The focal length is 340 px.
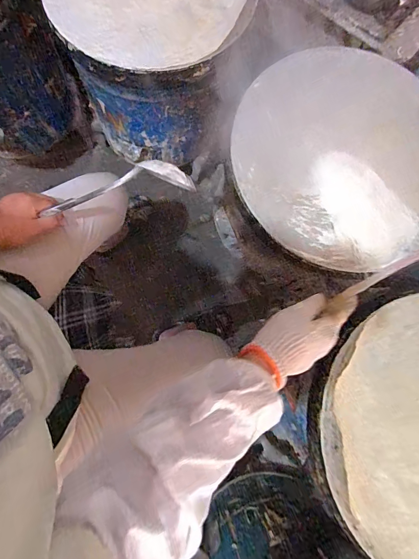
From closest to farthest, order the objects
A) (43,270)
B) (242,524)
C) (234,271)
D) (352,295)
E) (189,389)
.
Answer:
(189,389) < (352,295) < (43,270) < (242,524) < (234,271)

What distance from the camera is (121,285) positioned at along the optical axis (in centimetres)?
114.8

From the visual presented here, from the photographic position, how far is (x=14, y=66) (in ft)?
2.01

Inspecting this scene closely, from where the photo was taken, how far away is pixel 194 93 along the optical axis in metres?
0.59

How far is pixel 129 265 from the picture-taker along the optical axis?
45.49 inches

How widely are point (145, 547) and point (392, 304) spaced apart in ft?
1.42

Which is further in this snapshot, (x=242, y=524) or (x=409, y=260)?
(x=242, y=524)

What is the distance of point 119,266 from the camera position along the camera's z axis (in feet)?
3.77

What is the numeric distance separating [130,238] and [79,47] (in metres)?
0.71

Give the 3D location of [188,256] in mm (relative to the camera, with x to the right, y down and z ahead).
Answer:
(-77, -97, 1188)

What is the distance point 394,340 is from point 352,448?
0.16 m

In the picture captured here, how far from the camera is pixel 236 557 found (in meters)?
0.71

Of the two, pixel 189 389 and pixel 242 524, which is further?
pixel 242 524

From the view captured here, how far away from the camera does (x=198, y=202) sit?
3.794ft

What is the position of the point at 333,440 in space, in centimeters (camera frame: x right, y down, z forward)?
(16.6, 20.9, 52.1)

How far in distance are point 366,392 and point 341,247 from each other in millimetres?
205

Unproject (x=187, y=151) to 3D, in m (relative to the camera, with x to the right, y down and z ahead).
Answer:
(-0.063, -0.359, 0.879)

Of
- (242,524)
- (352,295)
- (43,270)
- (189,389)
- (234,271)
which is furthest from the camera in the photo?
(234,271)

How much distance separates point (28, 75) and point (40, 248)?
1.417 ft

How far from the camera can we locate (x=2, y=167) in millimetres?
1079

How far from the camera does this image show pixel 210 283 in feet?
3.89

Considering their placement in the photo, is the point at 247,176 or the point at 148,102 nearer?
the point at 247,176

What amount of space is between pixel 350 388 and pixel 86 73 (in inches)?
26.22
